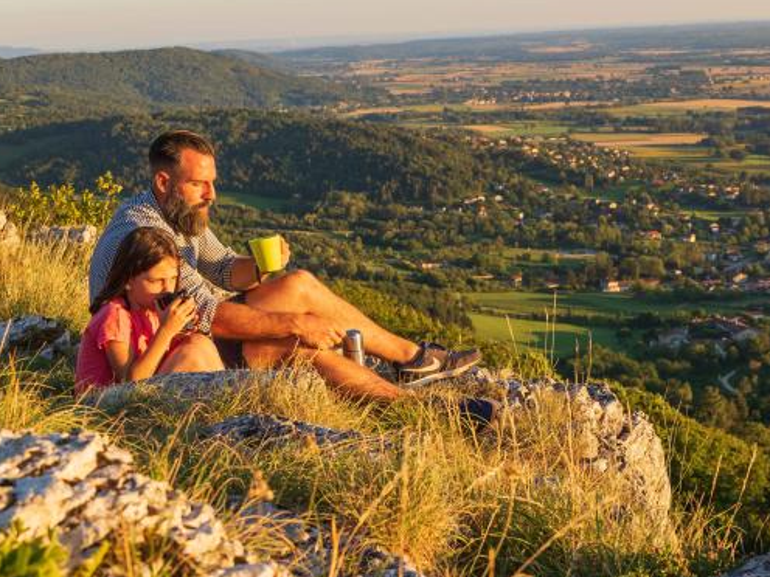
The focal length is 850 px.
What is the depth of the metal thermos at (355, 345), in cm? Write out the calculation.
Opposite edges: (355, 329), (359, 366)
True size across the line of sight ≈ 22.9 cm
Size in the image = √((359 - 355)² + (366 - 329)²) = 37 px
Distance from the camera = focal length × true size / size in the image = 850 × 22.9 / 37 = 526.1 cm
